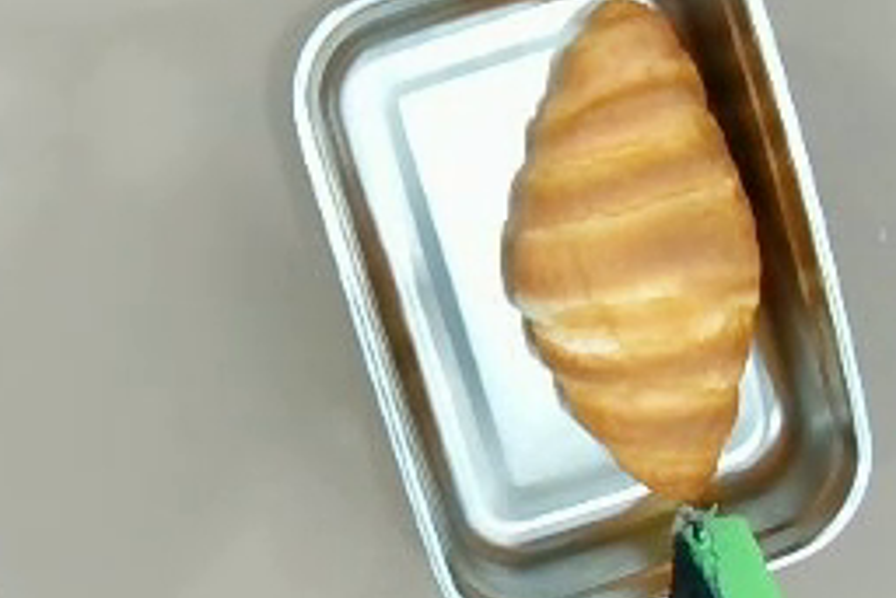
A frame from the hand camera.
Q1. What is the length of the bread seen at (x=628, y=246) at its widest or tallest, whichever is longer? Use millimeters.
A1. Approximately 136 mm.

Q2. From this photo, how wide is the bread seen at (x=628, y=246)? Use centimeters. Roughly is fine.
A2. Probably around 7 cm.

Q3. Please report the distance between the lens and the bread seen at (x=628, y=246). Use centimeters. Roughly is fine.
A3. About 33 cm from the camera.

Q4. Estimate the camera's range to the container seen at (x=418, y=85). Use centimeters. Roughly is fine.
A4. Looks like 37 cm.

